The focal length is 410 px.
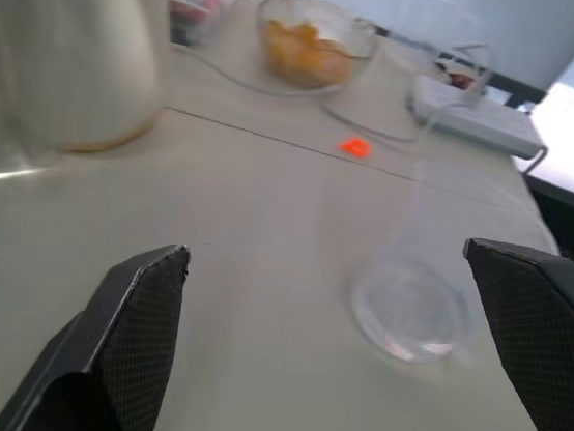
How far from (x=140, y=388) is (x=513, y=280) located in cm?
7.3

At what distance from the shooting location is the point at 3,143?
30.1 centimetres

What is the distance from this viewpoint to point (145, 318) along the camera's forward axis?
0.240ft

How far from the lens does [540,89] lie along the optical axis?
0.812m

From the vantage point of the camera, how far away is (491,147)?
0.589 meters

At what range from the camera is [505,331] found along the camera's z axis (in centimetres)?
8.5

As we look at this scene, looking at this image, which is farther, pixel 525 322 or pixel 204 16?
pixel 204 16

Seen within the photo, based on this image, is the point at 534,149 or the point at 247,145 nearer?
the point at 247,145

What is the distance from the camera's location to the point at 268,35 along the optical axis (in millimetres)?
499

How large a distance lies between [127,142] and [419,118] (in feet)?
1.224

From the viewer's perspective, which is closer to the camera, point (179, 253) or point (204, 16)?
point (179, 253)

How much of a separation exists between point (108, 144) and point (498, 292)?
0.337 metres

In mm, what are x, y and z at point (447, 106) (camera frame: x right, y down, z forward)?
(216, -147, 555)

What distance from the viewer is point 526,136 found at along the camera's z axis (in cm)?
58.3

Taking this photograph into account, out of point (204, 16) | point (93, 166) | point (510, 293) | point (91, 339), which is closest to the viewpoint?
point (91, 339)

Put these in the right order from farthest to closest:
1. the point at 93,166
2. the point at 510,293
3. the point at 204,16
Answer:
the point at 204,16 > the point at 93,166 > the point at 510,293

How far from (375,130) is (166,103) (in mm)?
251

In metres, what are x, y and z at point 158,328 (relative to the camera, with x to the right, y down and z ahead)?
(-0.025, 0.022, 0.079)

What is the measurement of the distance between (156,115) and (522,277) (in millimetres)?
374

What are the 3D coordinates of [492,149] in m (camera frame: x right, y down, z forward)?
(0.300, -0.096, 0.597)

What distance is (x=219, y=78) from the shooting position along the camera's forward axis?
483 mm

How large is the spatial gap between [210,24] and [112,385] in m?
0.546

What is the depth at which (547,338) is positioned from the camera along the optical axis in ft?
0.229
